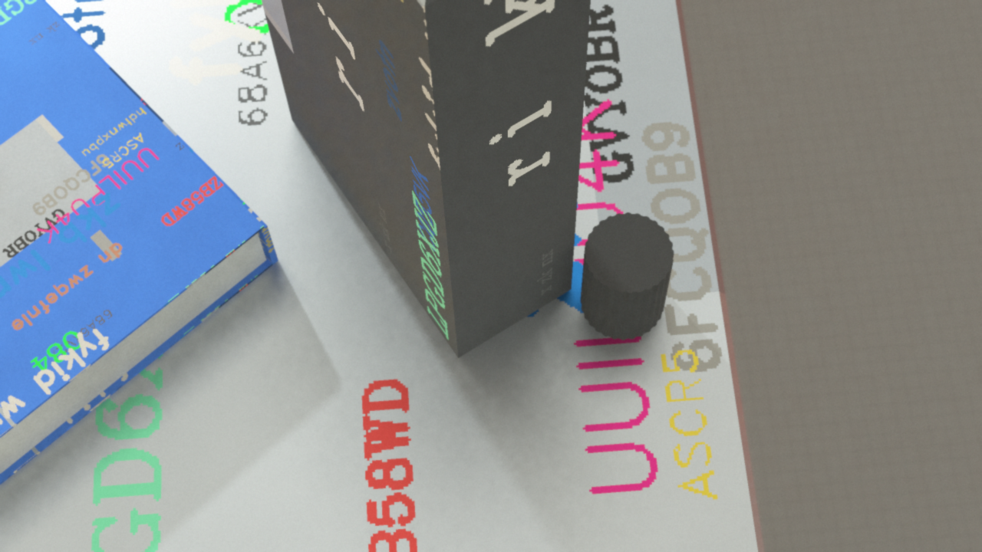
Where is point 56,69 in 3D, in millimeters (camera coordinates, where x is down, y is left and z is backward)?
(-58, 121, -444)

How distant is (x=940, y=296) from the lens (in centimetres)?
128.3

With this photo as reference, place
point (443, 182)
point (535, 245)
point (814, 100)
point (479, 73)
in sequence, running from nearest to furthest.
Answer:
point (479, 73) → point (443, 182) → point (535, 245) → point (814, 100)

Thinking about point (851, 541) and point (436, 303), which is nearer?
point (436, 303)

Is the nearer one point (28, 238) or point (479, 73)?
point (479, 73)

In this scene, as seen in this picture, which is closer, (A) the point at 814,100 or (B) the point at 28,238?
(B) the point at 28,238

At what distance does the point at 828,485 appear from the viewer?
121.7 cm

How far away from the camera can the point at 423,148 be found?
0.34 m

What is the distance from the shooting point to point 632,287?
404 millimetres

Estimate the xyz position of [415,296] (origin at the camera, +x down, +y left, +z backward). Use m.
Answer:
(0.006, 0.021, -0.436)

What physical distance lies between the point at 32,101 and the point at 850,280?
3.111ft

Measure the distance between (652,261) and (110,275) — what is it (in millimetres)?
141

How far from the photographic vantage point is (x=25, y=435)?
1.352ft

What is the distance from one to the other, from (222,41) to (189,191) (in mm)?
66

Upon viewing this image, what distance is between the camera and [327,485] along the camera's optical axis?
1.361 feet

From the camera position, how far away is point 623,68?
46.7cm

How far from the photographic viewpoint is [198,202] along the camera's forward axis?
42.5cm

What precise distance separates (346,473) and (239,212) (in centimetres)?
7.5

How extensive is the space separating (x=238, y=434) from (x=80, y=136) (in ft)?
0.30

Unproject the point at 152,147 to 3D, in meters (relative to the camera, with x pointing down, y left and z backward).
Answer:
(-0.035, 0.092, -0.433)

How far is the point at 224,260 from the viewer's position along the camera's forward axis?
424 mm

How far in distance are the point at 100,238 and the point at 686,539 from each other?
0.17 m

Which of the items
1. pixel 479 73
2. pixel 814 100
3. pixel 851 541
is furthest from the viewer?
pixel 814 100
